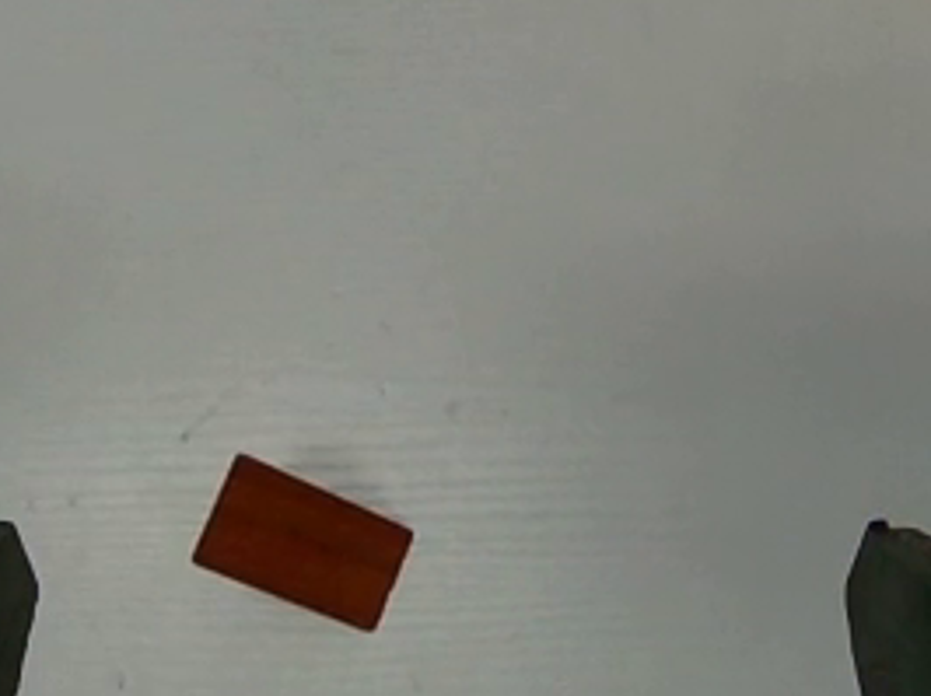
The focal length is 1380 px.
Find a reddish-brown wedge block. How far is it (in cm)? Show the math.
Position in the image: (281, 533)
Edge pixels: (283, 596), (325, 492)
Apparent size = √((325 − 283)² + (596 − 492)²) = 112 px
Physical size ≈ 2.8 cm
Distance from the camera = focal length × physical size / apparent size = 1380 × 2.8 / 112 = 34.5 cm
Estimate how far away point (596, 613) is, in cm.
35.8
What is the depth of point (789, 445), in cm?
36.2
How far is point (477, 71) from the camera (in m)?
0.395
